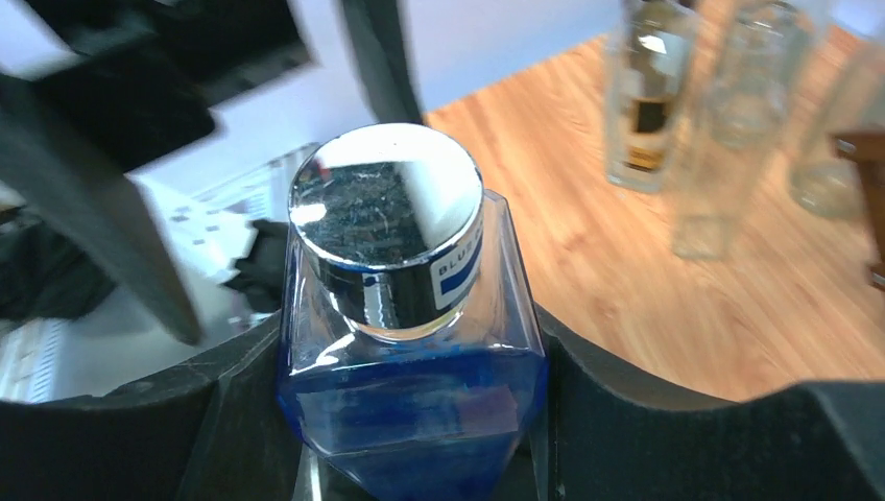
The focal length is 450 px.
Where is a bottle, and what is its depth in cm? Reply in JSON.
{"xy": [413, 378], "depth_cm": 8.6}
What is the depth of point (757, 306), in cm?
42.5
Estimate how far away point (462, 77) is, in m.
0.719
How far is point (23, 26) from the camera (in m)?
0.516
